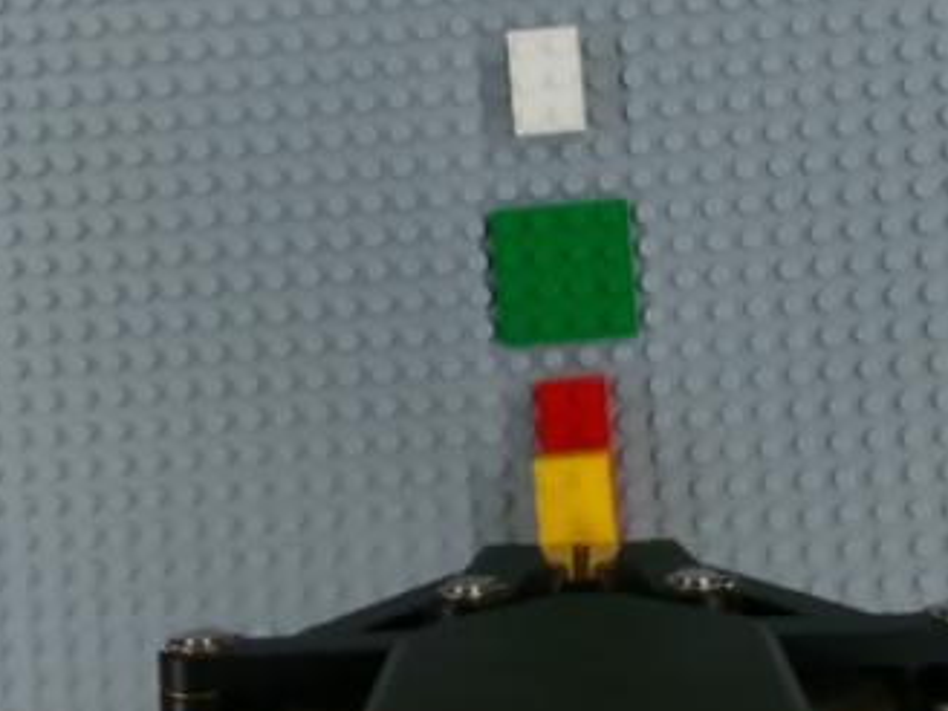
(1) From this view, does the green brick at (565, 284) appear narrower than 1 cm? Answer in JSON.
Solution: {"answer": false}
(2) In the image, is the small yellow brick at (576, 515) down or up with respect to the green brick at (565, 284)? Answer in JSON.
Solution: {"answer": "down"}
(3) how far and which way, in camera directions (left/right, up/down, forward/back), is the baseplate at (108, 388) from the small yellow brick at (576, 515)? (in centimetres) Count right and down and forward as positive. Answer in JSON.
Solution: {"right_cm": -10.9, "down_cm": -2.5, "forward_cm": 2.1}
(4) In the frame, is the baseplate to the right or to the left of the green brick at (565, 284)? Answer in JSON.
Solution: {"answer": "left"}
